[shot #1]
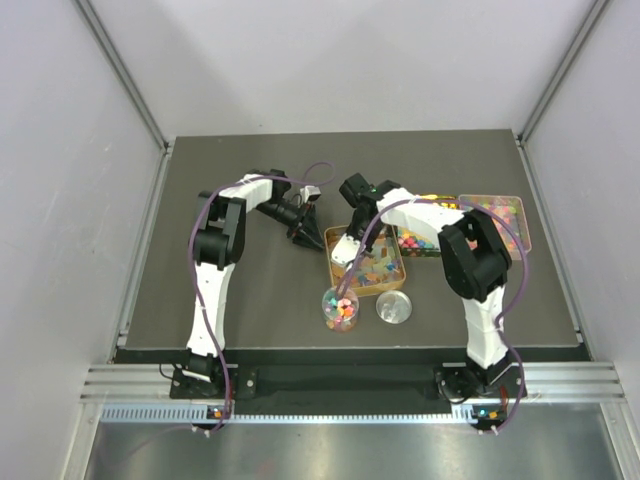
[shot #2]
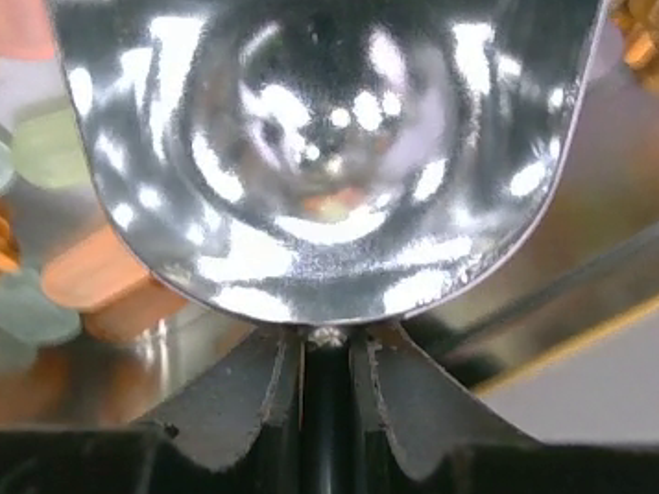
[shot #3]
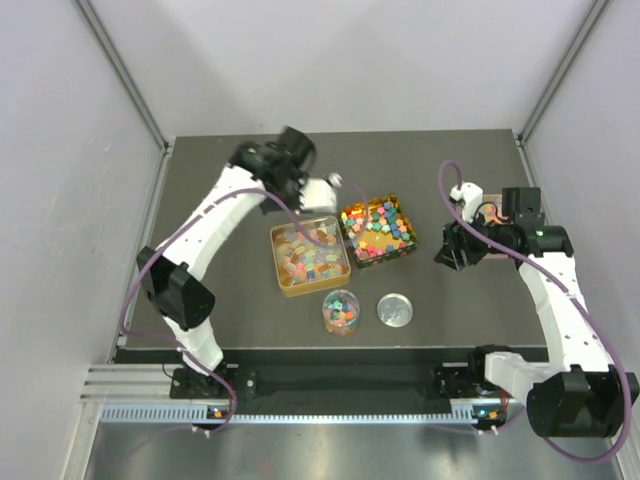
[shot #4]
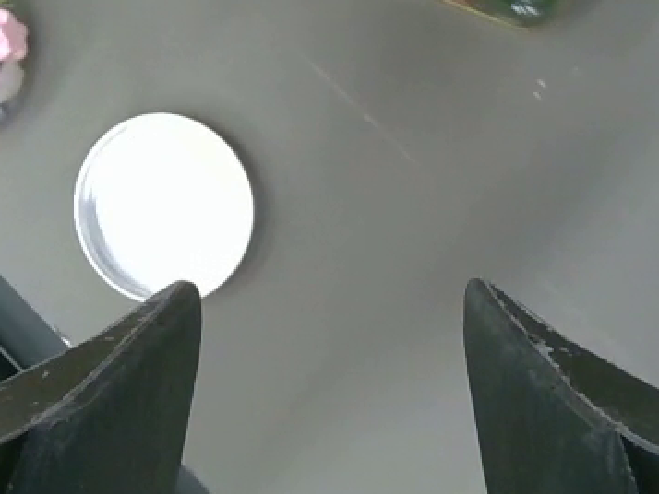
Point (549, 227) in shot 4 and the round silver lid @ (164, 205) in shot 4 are 0.173 metres apart.
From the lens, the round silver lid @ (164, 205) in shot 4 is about 0.338 metres away.
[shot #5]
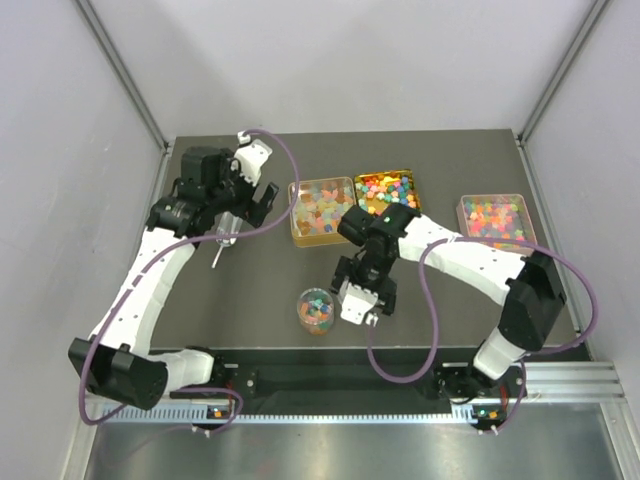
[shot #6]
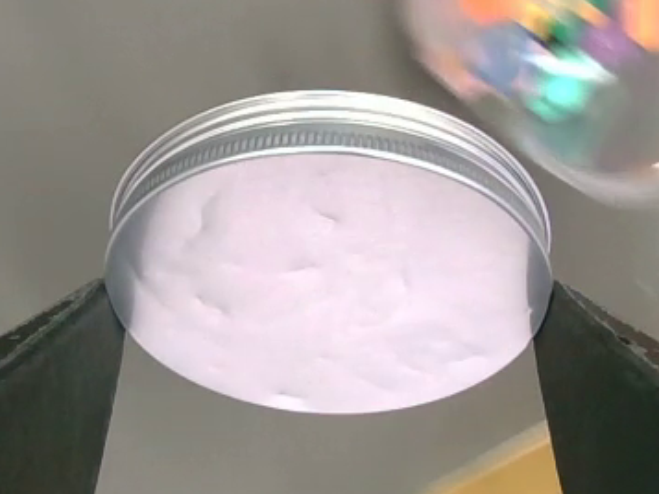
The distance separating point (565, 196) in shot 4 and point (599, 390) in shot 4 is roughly 0.223 metres.
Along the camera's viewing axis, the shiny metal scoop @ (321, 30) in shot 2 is 0.087 metres out.
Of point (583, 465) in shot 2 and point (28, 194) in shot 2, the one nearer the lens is point (583, 465) in shot 2.
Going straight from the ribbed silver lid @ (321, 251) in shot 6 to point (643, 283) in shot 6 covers 0.240 metres.
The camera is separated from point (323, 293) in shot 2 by 0.102 metres.
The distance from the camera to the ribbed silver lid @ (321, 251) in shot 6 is 0.126 metres.
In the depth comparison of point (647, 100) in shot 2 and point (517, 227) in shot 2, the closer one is point (517, 227) in shot 2.
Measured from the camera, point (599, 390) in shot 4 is 0.091 metres away.
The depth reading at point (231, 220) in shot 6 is 0.122 metres.
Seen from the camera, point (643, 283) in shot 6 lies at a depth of 0.320 metres.
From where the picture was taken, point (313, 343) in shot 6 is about 0.142 metres away.
